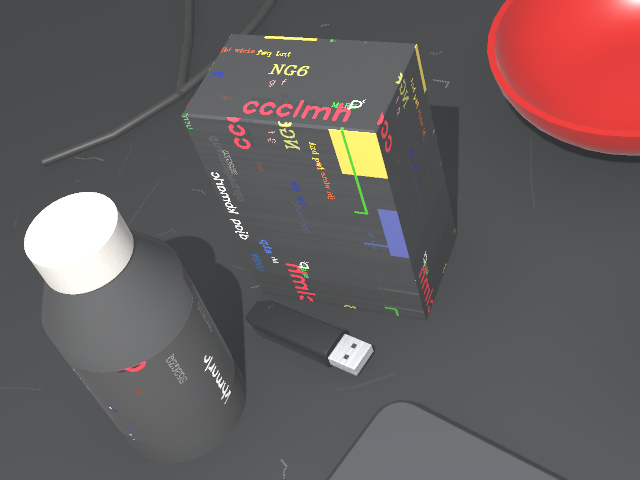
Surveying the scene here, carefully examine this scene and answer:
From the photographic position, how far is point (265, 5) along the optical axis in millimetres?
525

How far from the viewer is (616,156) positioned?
40.6 centimetres

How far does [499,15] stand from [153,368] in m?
0.218

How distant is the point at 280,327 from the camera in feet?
1.236

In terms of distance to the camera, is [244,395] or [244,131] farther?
[244,395]

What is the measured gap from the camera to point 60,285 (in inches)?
11.77

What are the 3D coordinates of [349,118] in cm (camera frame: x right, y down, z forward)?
(0.9, -3.8, 30.9)

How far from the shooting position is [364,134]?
0.999 feet

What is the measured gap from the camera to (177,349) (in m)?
0.322

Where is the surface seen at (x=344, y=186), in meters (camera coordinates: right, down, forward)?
(0.008, -0.018, 0.328)

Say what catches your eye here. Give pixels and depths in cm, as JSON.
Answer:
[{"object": "USB stick", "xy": [308, 336], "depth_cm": 37.1}, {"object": "bottle", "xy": [134, 329], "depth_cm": 30.7}]

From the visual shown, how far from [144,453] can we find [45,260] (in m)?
0.100

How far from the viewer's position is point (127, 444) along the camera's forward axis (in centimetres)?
37.1

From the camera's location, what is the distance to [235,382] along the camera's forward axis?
36.2 cm

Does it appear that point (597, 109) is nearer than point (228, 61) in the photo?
No

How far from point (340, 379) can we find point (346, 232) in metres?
0.057

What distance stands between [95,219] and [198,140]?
5.3 centimetres
